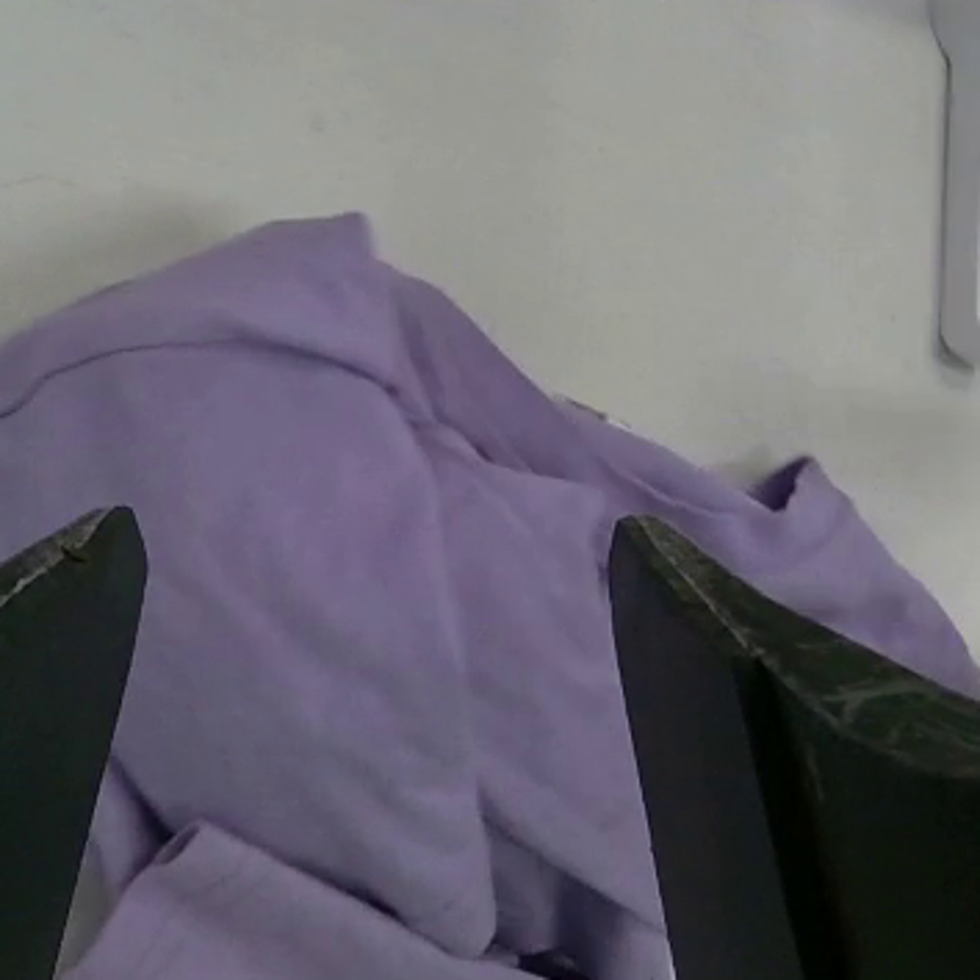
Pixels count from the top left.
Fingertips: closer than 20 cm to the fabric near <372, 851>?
Yes
